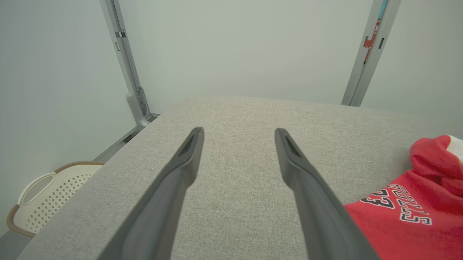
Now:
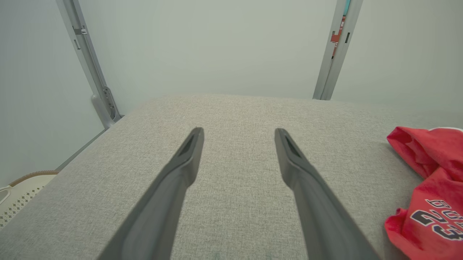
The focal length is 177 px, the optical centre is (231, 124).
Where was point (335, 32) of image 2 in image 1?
[368, 37]
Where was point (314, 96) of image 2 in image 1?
[343, 102]
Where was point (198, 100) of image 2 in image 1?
[229, 102]
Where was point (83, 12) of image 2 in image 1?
[123, 17]
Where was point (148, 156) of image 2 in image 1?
hidden
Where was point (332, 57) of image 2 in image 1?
[364, 63]
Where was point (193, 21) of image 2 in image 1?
[224, 26]
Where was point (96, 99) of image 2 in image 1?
[131, 97]
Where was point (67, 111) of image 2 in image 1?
[106, 108]
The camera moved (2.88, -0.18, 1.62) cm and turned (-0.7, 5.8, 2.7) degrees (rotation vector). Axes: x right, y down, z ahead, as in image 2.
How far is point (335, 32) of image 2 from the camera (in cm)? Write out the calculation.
Same point in image 1: (368, 37)
Lens distortion: too large to triangulate
Depth ~ 60.8 cm
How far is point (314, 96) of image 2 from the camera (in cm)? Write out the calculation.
Same point in image 1: (343, 102)
Lens distortion: small
Without the rotation = (343, 102) rotated by (0.7, -5.8, -2.7) degrees = (318, 97)
Disparity in x = 318 - 314 = 4 px, too small to triangulate
Depth ~ 73.9 cm
